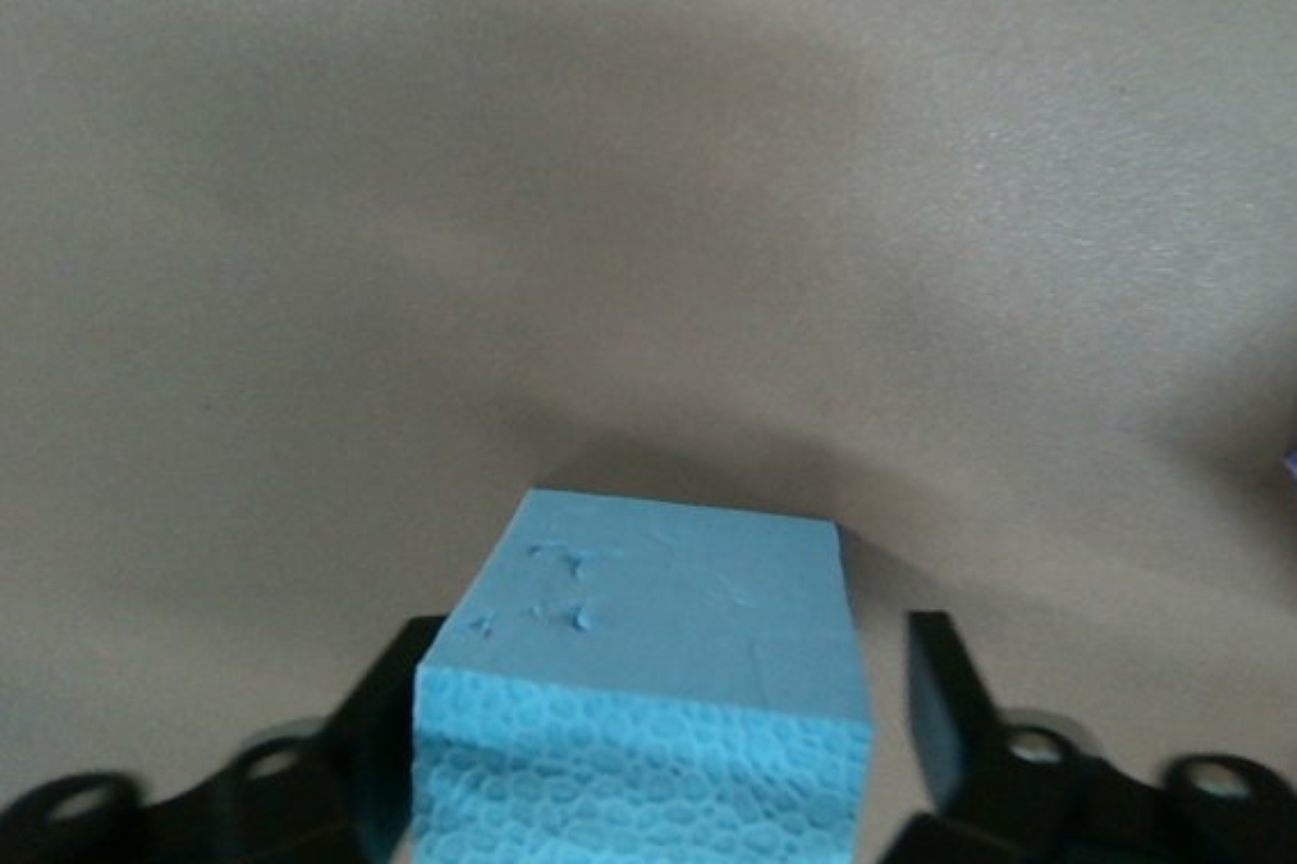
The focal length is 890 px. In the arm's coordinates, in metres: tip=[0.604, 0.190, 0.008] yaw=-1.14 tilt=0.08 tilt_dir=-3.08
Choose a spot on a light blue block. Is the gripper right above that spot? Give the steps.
Light blue block: at (656, 681)
Spot straight below the gripper: (680, 640)
Error right in the picture ≈ 0.001 m
Error up in the picture ≈ 0.022 m (as if seen from straight overhead; perspective puts the point's pixel below the landing spot)
Picture right, in the arm's axes = (cos(yaw), sin(yaw)) = (cos(-1.14), sin(-1.14)) = (0.418, -0.909)
Picture up, in the arm's axes = (-sin(yaw), cos(yaw)) = (0.909, 0.418)
Move = error right * picture right + error up * picture up = 0.001 * (0.418, -0.909) + 0.022 * (0.909, 0.418) = (0.020, 0.008) m
New position = tip + move = (0.604, 0.190) + (0.020, 0.008) = (0.624, 0.198) m
Length of the move = sqrt(0.020^2 + 0.008^2) = 0.022 m
Lined up (within 0.02 m)? 0.022 >= 0.02, so no
